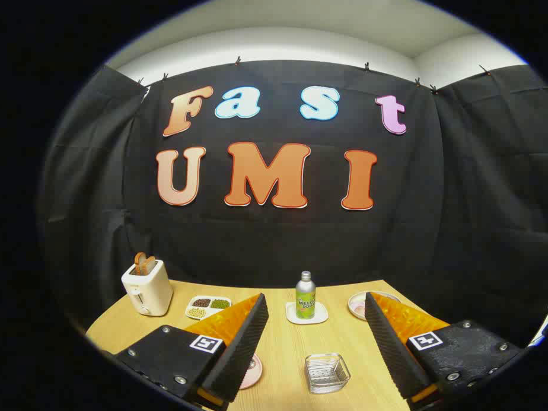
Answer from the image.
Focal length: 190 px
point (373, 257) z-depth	78.2 centimetres
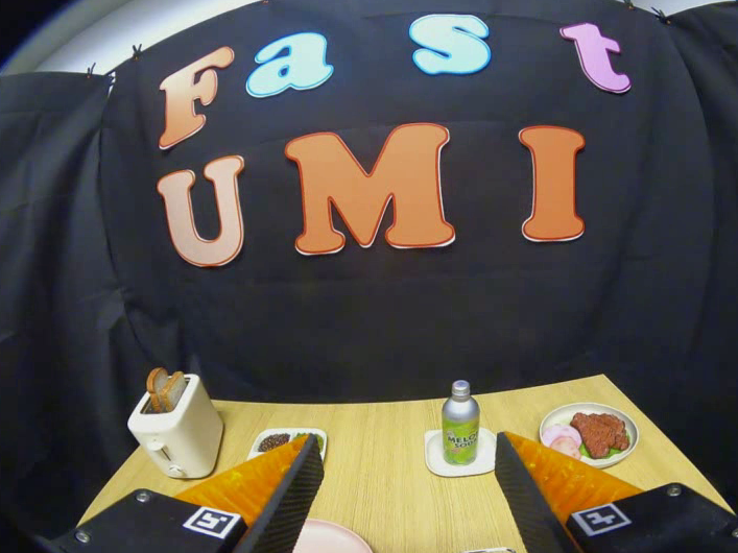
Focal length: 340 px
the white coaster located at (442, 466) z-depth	48.5 centimetres
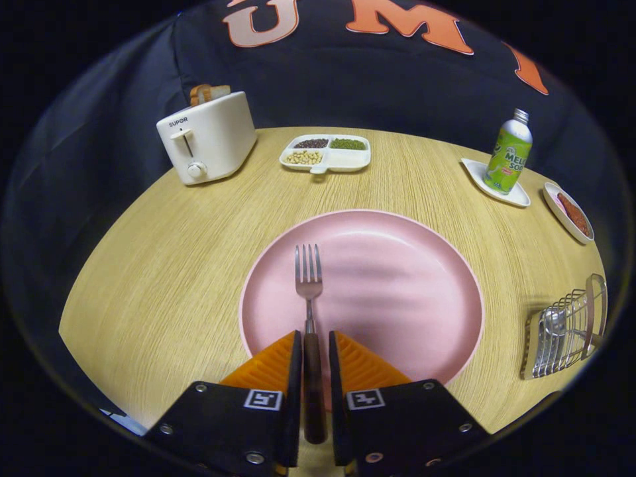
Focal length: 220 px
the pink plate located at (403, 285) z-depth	18.5 centimetres
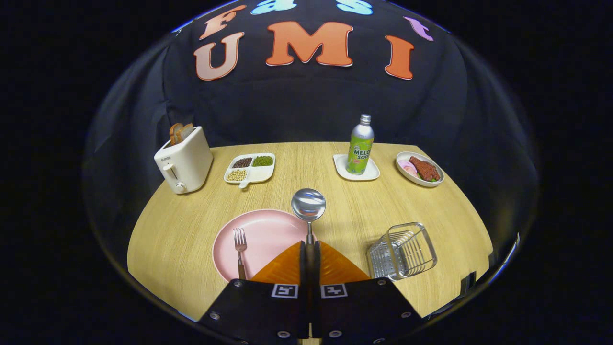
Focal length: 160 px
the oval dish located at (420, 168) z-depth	43.7 centimetres
